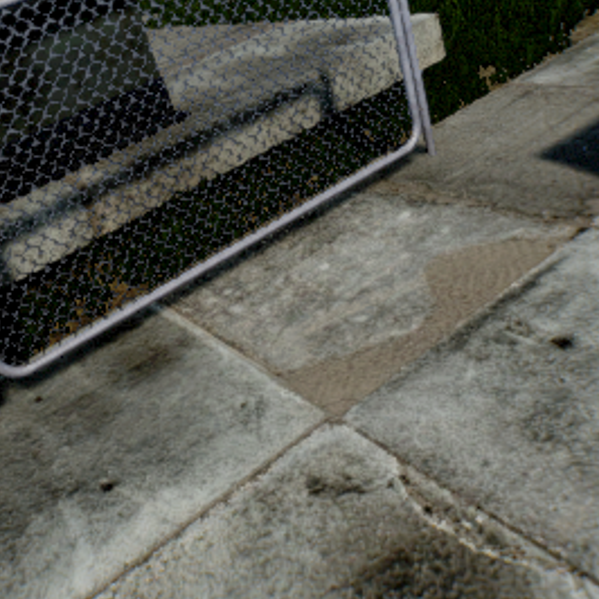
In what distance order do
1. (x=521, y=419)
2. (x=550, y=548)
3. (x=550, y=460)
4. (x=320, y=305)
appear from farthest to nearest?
1. (x=320, y=305)
2. (x=521, y=419)
3. (x=550, y=460)
4. (x=550, y=548)

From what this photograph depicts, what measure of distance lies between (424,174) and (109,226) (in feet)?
8.64

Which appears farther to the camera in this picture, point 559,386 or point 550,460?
point 559,386

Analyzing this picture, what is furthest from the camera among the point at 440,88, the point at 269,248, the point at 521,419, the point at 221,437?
the point at 440,88

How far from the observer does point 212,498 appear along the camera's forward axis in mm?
3274

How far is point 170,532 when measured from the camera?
316 centimetres

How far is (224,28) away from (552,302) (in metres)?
8.23

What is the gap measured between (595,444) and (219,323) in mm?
2123

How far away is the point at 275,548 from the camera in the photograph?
3001 mm

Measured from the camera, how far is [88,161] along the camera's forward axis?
6.16 m

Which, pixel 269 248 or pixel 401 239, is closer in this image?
pixel 401 239

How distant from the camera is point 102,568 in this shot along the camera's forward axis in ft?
10.1

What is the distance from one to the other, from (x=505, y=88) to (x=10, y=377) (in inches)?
198

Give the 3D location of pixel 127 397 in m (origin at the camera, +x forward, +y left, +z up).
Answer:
(4.01, 0.97, -0.52)

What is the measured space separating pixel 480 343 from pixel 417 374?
36 centimetres

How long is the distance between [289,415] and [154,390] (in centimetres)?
84

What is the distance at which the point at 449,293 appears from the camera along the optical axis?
13.7 feet

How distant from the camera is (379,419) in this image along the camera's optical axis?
3474 millimetres

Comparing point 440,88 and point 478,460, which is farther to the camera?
point 440,88

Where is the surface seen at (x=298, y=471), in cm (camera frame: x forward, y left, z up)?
(331, 4, -71)

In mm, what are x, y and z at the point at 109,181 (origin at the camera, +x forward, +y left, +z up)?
(5902, 1640, 1022)

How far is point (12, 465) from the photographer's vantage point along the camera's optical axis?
147 inches

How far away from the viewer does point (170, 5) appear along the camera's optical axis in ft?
64.8
